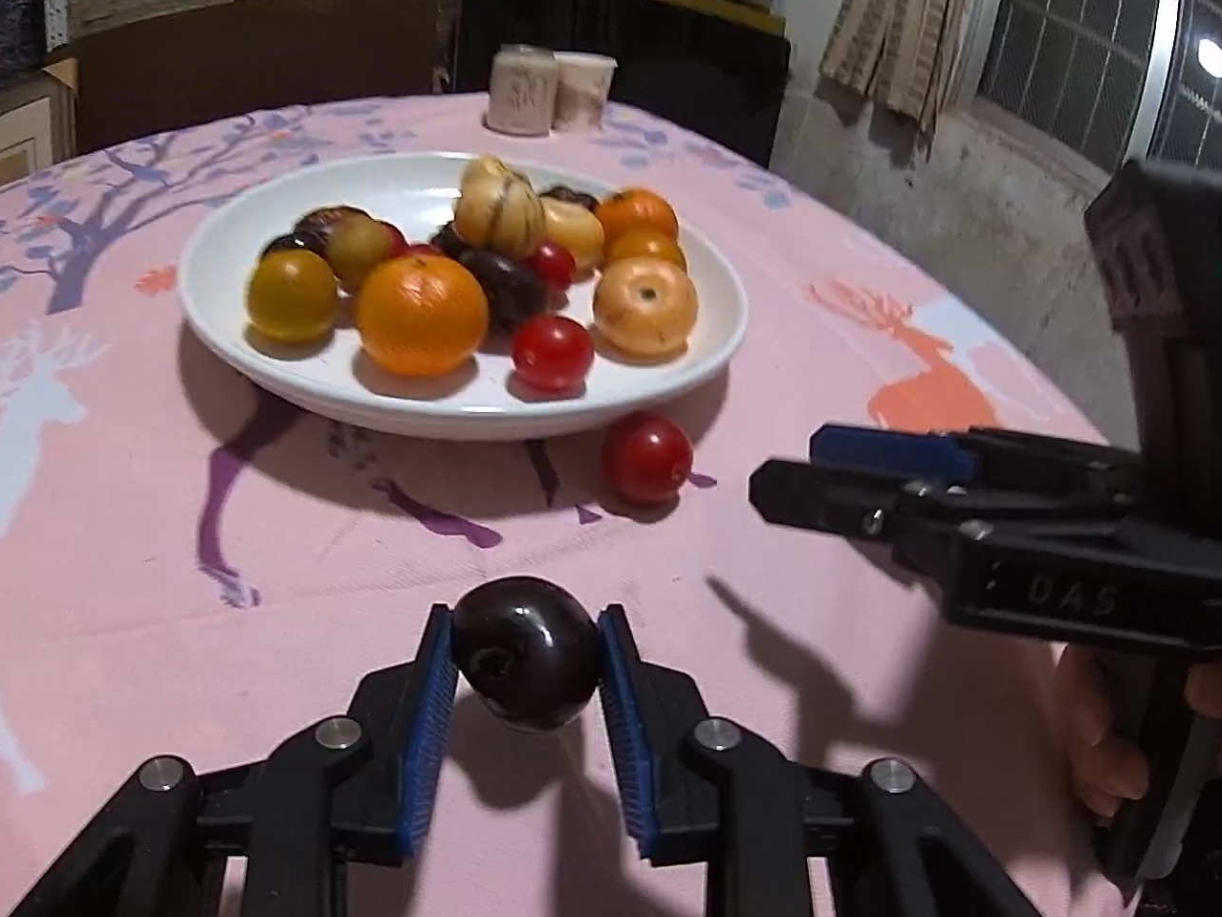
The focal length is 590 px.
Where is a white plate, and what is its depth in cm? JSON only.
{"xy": [414, 191], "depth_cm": 32.3}
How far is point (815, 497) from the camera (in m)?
0.139
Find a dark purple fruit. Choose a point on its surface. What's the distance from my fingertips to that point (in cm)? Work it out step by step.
Where the fingertips would meet: pixel (523, 632), depth ~ 13.1 cm
Dark purple fruit: pixel (525, 641), depth ~ 10.6 cm
Forward = object depth - fingertip depth = 10.6 - 13.1 = -2.5 cm
Right of the fingertips ~ 0.0 cm
Down from the fingertips ~ -0.5 cm
Straight-line distance = sqrt(forward**2 + right**2 + down**2) = sqrt((-2.5)**2 + 0.0**2 + (-0.5)**2) = 2.5 cm
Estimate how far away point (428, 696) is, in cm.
9.1
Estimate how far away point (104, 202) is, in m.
0.335
